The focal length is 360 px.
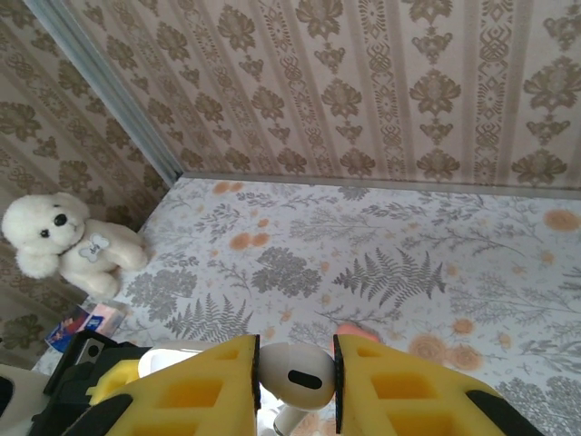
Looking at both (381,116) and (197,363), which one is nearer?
(197,363)

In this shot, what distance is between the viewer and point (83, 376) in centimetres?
16.6

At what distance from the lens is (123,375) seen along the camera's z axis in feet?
0.523

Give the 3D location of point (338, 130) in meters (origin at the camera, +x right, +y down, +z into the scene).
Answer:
(0.079, -0.153, 0.622)

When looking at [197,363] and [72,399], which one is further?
[72,399]

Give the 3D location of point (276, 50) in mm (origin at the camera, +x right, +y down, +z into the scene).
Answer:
(-26, -259, 548)

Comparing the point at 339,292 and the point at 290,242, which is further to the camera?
the point at 290,242

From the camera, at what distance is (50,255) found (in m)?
0.603

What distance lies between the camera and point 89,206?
29.62 inches

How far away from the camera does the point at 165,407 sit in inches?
2.47

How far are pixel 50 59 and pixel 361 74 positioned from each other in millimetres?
579

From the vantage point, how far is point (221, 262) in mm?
639

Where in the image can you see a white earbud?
(292, 372)

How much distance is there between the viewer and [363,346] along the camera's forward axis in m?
0.082

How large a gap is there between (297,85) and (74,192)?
1.649ft

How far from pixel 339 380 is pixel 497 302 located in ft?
1.457

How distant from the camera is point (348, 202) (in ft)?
2.089

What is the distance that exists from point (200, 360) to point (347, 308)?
448 mm
